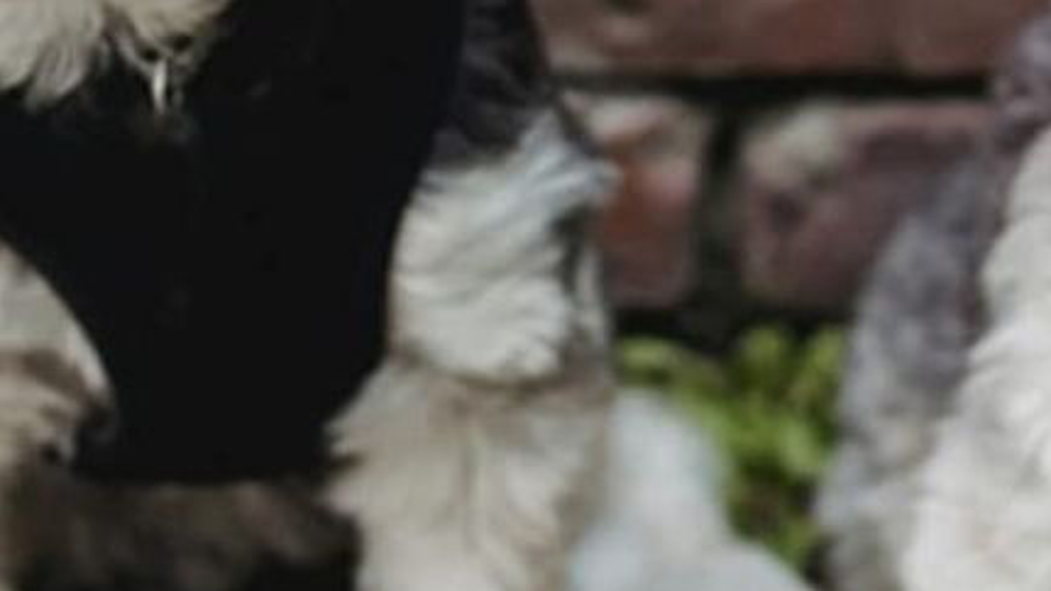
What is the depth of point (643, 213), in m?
3.31
